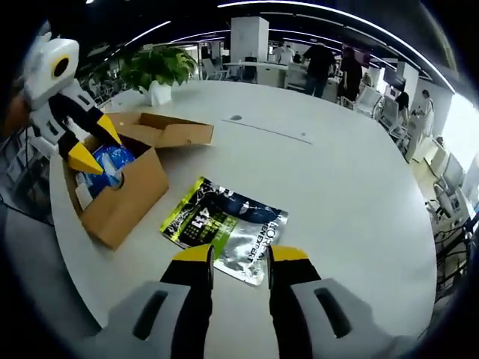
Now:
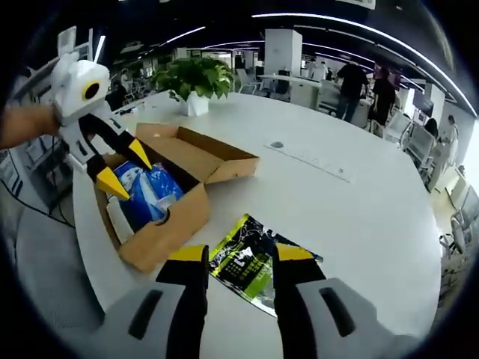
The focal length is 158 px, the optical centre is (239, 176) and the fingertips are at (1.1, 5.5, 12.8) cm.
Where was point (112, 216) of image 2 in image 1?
[80, 196]
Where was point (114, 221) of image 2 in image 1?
[80, 199]
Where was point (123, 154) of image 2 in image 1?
[93, 133]
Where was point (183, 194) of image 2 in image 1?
[136, 158]
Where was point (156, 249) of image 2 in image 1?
[117, 216]
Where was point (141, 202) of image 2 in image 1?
[103, 175]
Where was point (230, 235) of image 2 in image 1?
[186, 198]
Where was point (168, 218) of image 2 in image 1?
[123, 183]
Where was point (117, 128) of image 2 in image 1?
[86, 104]
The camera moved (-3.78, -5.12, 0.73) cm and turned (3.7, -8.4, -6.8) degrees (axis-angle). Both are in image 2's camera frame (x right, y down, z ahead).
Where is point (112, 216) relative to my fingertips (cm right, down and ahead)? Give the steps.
Same point in image 1: (80, 196)
Lens distortion: too large to triangulate
Depth ≈ 18.9 cm
Right of the camera ≈ -20.7 cm
Down from the camera ≈ 6.5 cm
Offset = (right, down, depth) - fingertips = (-20.7, 6.5, 18.9) - (1.1, 5.5, 12.8) = (-21.8, 1.0, 6.1) cm
Would closing now pinch that exact spot? no
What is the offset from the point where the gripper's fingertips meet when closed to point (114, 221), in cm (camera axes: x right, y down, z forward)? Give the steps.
Same point in image 1: (80, 199)
Lens distortion: too large to triangulate
Depth ≈ 18.2 cm
Right of the camera ≈ -19.7 cm
Down from the camera ≈ 7.0 cm
Offset = (right, down, depth) - fingertips = (-19.7, 7.0, 18.2) - (1.1, 5.5, 12.8) = (-20.8, 1.5, 5.4) cm
Would closing now pinch that exact spot? no
